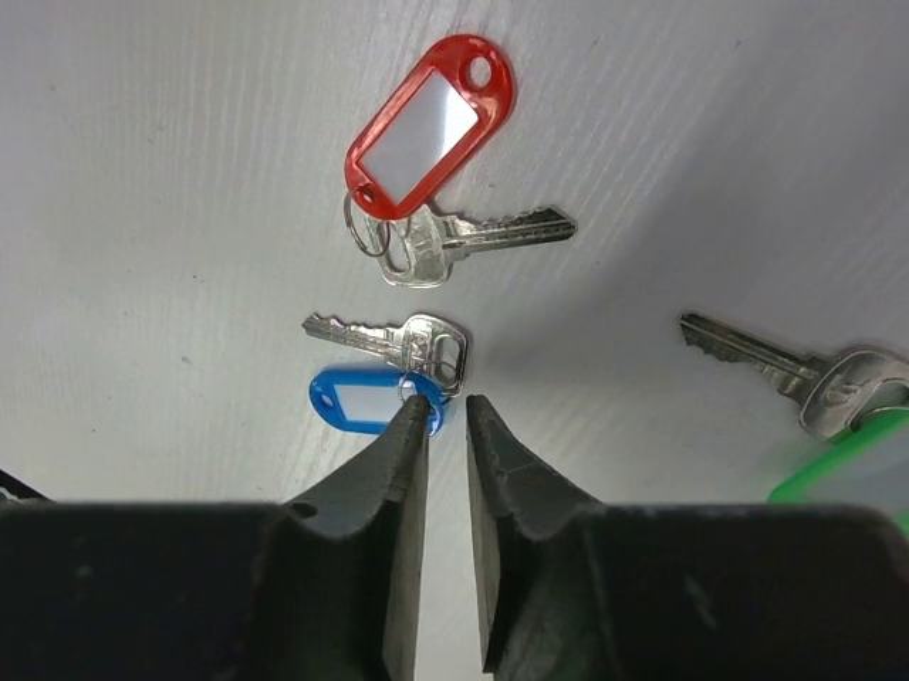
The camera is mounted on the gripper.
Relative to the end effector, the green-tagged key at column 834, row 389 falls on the right.
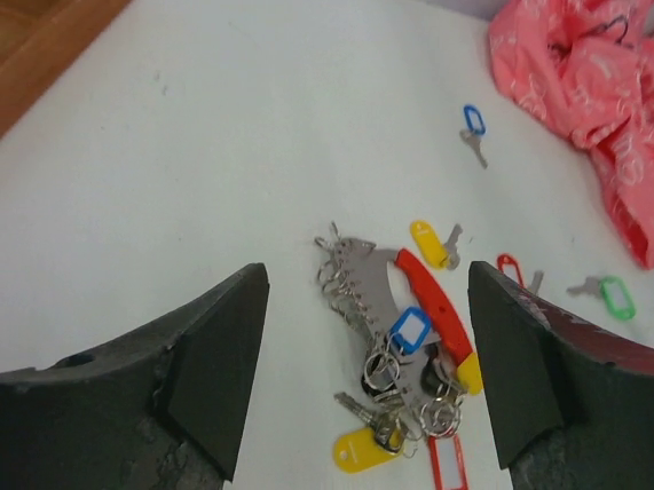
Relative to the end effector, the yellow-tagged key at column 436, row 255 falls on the right.
